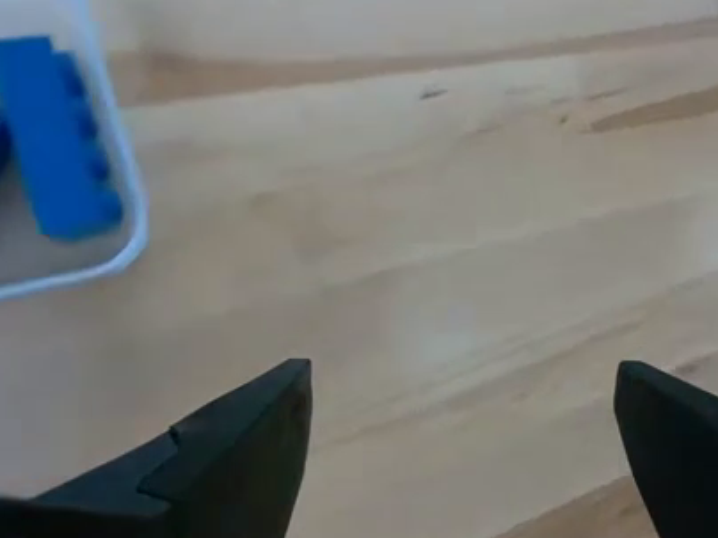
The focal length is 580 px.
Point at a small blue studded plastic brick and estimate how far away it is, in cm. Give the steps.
Pixel: (61, 160)
Edge pixels: (23, 38), (85, 236)
Size in the image = √((85 − 23)² + (236 − 38)²) = 207 px
Real size ≈ 6.5 cm
Depth = focal length × real size / size in the image = 580 × 6.5 / 207 = 18.2 cm
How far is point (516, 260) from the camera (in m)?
0.284
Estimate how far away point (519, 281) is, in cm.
28.4
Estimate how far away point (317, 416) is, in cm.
24.4
